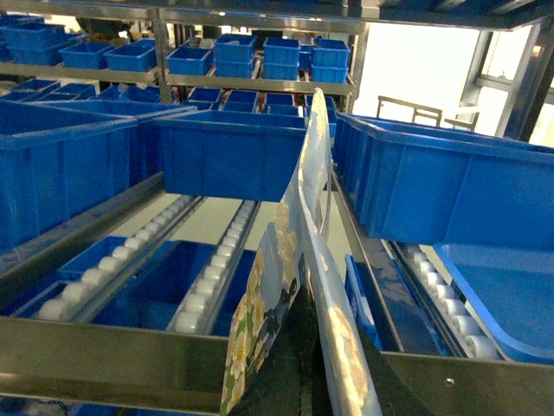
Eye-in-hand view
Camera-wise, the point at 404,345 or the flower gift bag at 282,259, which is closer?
the flower gift bag at 282,259
